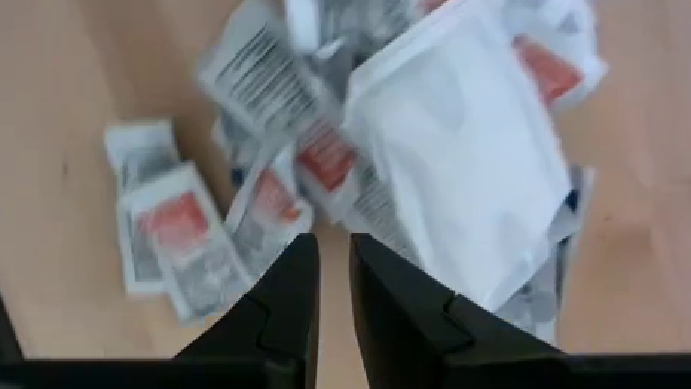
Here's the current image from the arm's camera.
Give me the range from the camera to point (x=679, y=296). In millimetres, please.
174 mm
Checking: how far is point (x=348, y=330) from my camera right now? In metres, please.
0.175 m
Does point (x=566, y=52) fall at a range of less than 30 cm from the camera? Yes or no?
Yes
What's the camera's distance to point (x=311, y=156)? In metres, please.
0.135 m
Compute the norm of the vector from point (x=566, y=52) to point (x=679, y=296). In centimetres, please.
9.6 cm
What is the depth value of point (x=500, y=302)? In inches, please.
5.9 in
